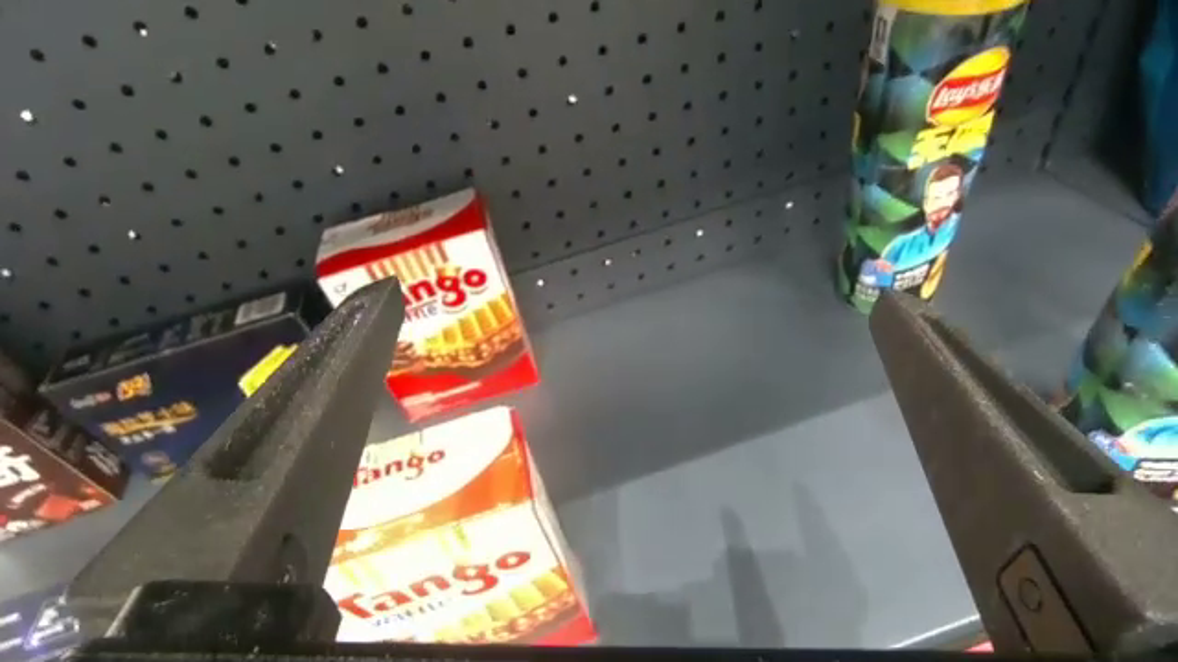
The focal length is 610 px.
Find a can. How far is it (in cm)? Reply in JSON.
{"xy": [943, 39], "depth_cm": 29.0}
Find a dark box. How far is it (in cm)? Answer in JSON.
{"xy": [144, 387], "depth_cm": 36.9}
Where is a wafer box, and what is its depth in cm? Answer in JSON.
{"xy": [464, 361], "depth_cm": 40.5}
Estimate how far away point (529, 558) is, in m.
0.230
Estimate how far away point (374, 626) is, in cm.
23.0
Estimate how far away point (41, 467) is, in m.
0.375
